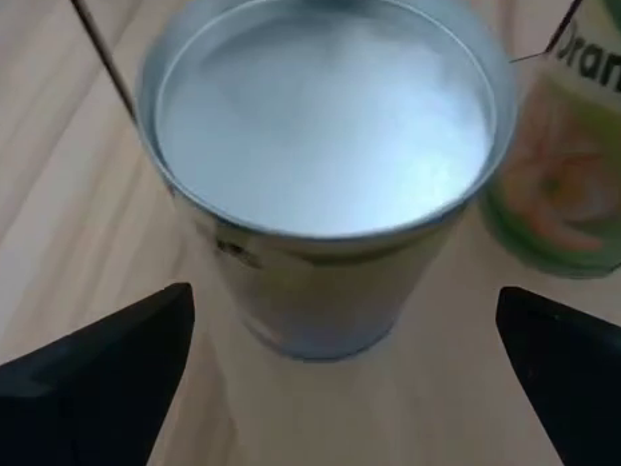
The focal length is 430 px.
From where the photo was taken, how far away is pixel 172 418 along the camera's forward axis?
0.181m

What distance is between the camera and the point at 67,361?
0.213ft

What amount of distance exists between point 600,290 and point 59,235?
0.868 ft

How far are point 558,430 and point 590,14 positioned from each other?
0.313 feet

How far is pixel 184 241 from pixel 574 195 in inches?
6.70

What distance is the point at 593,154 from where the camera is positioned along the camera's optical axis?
0.115m

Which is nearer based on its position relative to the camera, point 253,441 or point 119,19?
point 253,441

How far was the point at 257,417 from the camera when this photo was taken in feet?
0.590

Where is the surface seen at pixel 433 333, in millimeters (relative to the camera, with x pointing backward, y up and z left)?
(-172, -40, -49)

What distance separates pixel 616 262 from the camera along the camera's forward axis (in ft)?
0.496

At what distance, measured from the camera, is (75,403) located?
61mm

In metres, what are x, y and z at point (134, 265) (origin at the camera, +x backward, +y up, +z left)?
(-0.213, -0.016, 0.087)

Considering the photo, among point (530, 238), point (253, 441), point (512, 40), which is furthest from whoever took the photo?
point (512, 40)

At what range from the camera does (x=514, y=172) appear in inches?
5.70

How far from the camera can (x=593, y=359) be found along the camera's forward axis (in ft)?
0.253

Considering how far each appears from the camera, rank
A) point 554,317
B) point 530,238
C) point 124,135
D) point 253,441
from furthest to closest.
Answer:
1. point 124,135
2. point 253,441
3. point 530,238
4. point 554,317

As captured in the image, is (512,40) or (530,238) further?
(512,40)

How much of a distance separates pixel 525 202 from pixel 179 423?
0.525 feet

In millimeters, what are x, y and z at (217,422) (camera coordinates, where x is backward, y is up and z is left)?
(-180, -79, 39)

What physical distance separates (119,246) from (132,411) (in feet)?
0.516

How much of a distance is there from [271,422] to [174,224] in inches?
4.30

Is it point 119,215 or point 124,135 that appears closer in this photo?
point 119,215

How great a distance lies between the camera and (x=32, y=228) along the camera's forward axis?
223 millimetres
